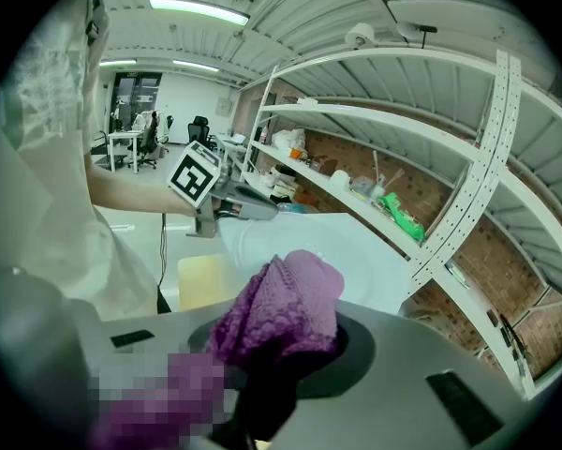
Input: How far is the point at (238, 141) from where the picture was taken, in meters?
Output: 2.974 m
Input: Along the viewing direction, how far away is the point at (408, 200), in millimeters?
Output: 861 mm
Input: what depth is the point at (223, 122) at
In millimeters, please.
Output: 4421 mm
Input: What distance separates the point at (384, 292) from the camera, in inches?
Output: 8.4 in
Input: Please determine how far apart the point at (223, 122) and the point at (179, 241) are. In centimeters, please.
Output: 516.7 cm
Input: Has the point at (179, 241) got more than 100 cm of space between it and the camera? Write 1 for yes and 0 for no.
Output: 1
